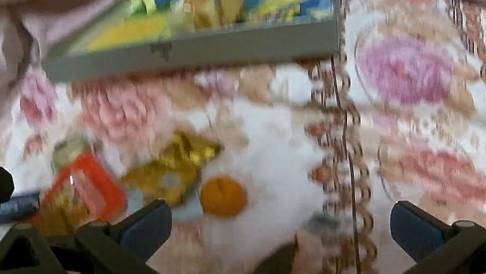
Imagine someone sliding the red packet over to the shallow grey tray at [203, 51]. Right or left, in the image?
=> right
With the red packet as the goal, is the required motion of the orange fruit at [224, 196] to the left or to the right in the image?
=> left
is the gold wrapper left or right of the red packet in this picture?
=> right
